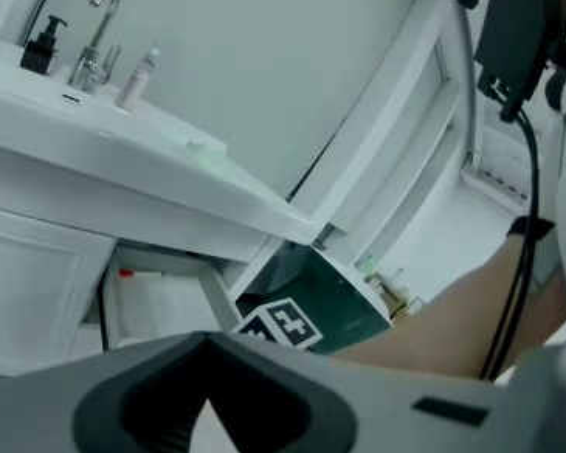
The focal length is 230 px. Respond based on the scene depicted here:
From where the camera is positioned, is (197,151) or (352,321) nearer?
(197,151)

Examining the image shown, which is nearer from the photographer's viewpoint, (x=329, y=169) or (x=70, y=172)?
(x=70, y=172)

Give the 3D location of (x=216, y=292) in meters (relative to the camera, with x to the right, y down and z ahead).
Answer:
(-0.147, 0.154, 0.511)

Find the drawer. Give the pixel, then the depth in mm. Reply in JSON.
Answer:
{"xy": [157, 304], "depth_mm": 415}

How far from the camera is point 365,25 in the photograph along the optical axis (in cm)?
115.9

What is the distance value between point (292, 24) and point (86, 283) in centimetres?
125.7

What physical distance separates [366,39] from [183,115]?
121.5 centimetres

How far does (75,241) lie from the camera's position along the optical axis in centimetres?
23.3

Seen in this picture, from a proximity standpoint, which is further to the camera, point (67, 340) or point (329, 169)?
point (329, 169)

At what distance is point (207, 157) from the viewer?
59.1 centimetres

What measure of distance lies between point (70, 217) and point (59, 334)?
28.7 centimetres

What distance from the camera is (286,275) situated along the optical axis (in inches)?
46.86

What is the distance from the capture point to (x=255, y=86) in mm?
975

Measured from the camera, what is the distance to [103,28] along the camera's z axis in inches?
13.12

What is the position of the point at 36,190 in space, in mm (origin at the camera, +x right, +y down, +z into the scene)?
(-274, -42, 167)

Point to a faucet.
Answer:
[101, 24]

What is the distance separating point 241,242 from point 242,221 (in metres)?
0.10

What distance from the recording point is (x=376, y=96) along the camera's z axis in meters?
1.41

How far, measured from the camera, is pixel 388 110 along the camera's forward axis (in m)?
1.42
